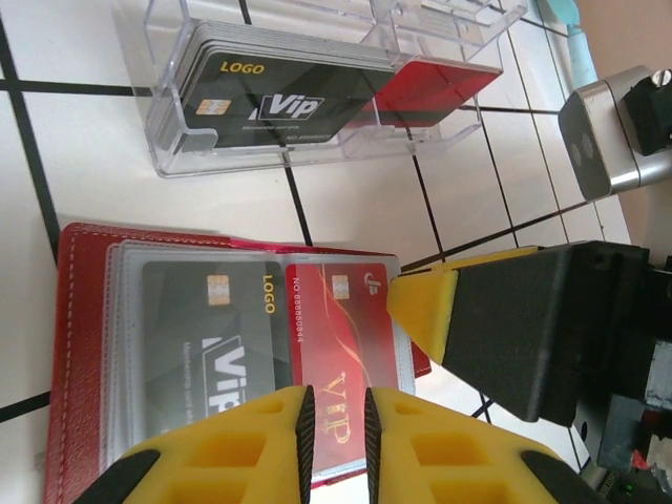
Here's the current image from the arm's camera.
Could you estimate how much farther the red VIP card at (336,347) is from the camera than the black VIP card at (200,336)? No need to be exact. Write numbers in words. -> thirty-four millimetres
